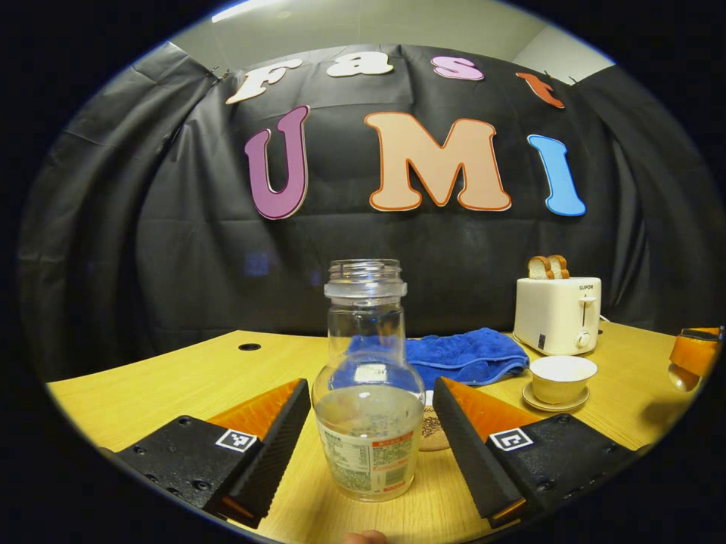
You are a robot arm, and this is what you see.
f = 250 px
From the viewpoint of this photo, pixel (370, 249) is 22.1 in away.
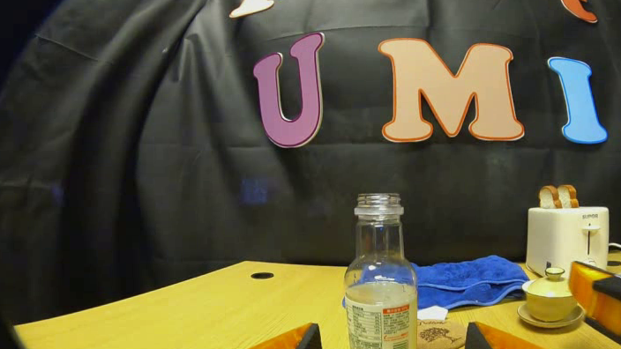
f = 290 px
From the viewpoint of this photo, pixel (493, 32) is 23.3 in away.
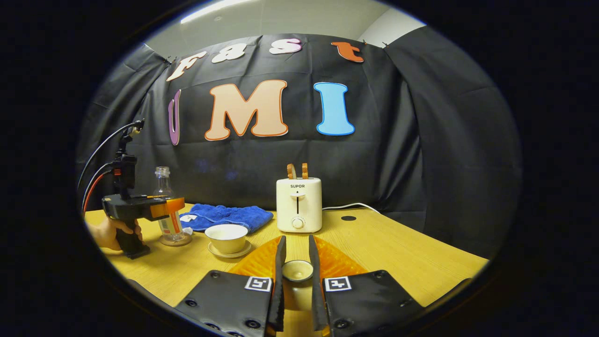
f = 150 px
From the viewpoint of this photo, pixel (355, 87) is 23.5 in away.
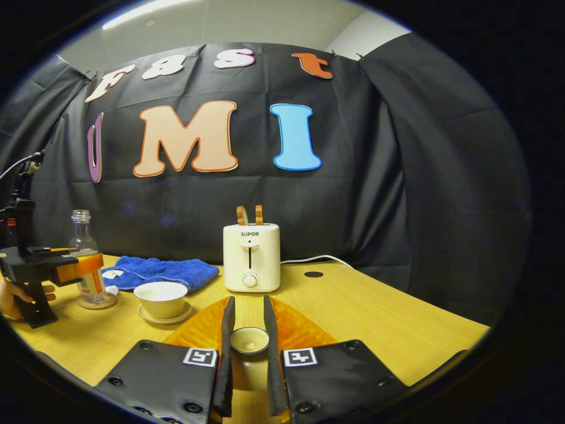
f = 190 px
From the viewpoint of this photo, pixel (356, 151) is 25.3 in away.
